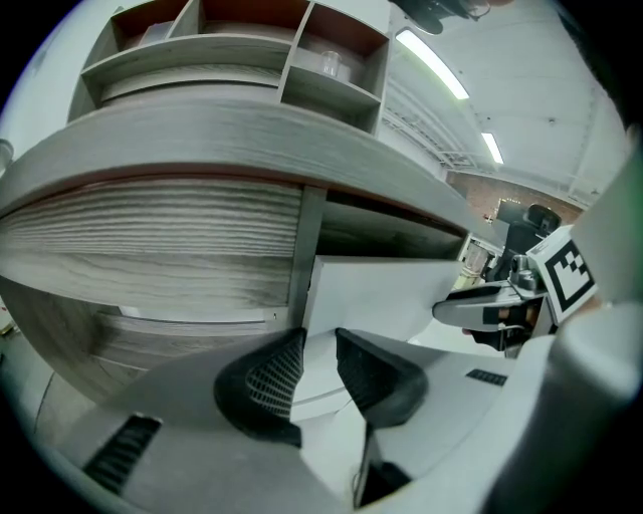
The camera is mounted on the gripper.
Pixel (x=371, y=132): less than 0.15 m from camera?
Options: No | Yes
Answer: No
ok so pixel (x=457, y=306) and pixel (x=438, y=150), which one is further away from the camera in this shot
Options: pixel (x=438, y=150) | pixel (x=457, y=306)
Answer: pixel (x=438, y=150)
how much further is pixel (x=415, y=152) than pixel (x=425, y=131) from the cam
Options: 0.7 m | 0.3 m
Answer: 0.7 m
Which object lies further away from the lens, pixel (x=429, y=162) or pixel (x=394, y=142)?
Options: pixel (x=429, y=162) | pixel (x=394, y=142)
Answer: pixel (x=429, y=162)
